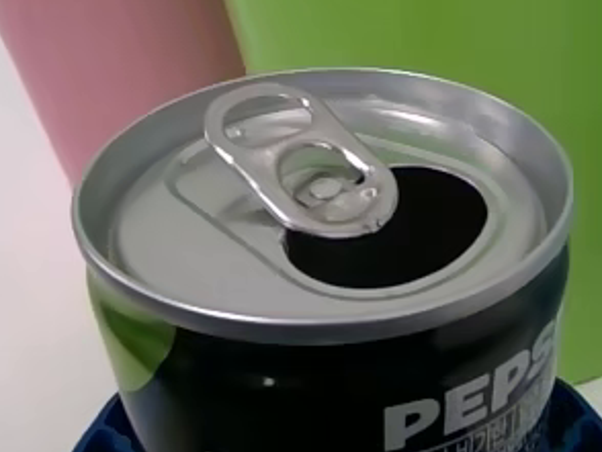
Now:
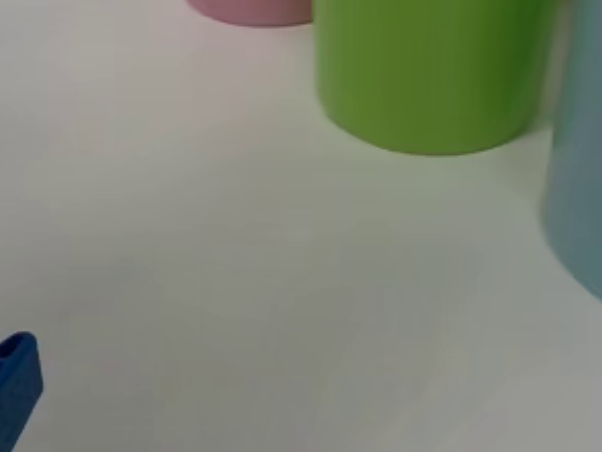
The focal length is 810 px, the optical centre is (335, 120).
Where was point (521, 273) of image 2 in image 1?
out of view
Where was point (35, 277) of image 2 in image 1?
out of view
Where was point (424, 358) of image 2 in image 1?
out of view
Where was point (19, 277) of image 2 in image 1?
out of view
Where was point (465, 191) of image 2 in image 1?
out of view
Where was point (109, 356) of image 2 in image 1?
out of view
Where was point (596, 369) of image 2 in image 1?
out of view
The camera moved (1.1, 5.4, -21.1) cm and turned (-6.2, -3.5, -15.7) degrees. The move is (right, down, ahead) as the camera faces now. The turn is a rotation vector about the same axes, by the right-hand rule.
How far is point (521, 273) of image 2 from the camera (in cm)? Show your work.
In image 1: out of view, so can't triangulate
Depth ≈ 41.0 cm
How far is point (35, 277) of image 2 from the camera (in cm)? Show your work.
In image 1: out of view, so can't triangulate
Depth ≈ 40.6 cm
